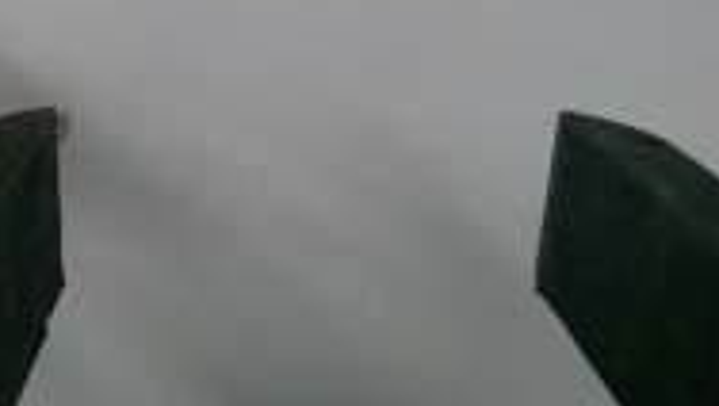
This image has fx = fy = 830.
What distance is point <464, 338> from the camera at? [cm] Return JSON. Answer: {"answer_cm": 15.7}
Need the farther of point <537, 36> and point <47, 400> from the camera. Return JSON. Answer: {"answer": "point <537, 36>"}
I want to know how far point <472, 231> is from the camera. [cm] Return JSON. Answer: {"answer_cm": 16.7}
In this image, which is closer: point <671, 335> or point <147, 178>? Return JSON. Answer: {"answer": "point <671, 335>"}
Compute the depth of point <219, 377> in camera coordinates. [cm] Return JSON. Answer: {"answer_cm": 14.9}
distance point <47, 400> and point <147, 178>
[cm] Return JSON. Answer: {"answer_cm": 4.6}
